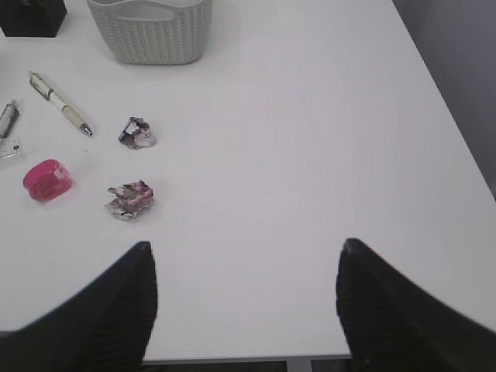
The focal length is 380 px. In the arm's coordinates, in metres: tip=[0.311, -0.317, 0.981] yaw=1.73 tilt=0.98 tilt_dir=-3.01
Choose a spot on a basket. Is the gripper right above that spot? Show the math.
Basket: at (151, 32)
Where the gripper would land: (230, 348)
Error right in the picture: about -0.100 m
Error up in the picture: about 0.355 m
Picture right, in the arm's axes = (cos(yaw), sin(yaw)) = (cos(1.73), sin(1.73)) = (-0.159, 0.987)
Picture up, in the arm's axes = (-sin(yaw), cos(yaw)) = (-0.987, -0.159)
Move = error right * picture right + error up * picture up = -0.100 * (-0.159, 0.987) + 0.355 * (-0.987, -0.159) = (-0.334, -0.155) m
Goal = tip + move = (0.311, -0.317) + (-0.334, -0.155) = (-0.023, -0.472) m
Length of the move = sqrt((-0.334)^2 + (-0.155)^2) = 0.368 m
Lined up (within 0.02 m)? 0.368 >= 0.02, so no
